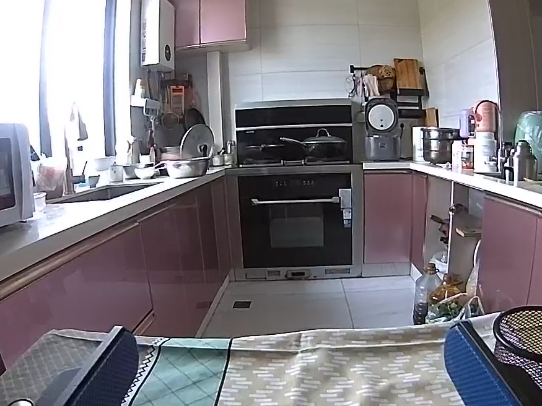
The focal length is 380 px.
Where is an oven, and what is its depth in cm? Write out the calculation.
Location: (294, 218)
Edges: (231, 223), (362, 220)
Size in the image = sqrt((362 - 231)**2 + (223 - 220)**2) = 131 px
Physical size ~ 88.7 cm
Depth = focal length * physical size / size in the image = 380 * 88.7 / 131 = 257.3 cm
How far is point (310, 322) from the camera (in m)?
2.038
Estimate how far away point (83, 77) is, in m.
1.937
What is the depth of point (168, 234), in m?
1.455
